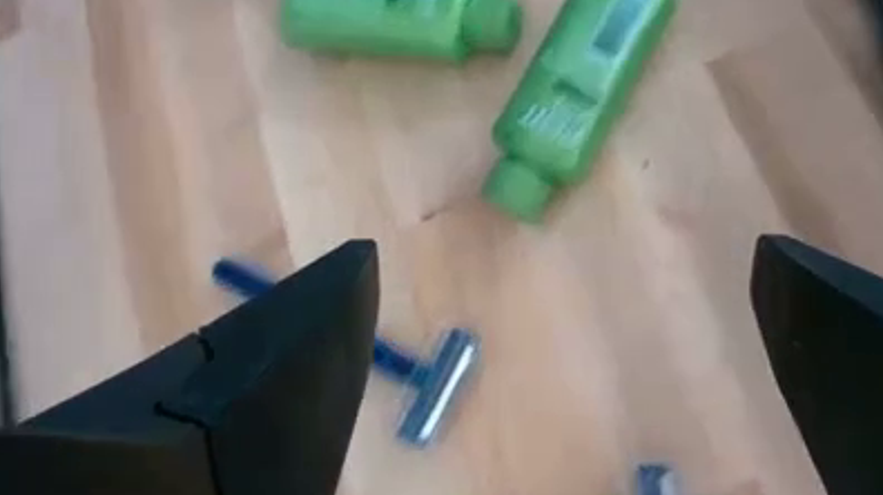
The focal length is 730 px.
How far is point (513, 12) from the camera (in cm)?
27.9
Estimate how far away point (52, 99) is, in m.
0.351
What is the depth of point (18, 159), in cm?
34.6
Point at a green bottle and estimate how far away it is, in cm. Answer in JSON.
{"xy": [574, 90], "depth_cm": 25.1}
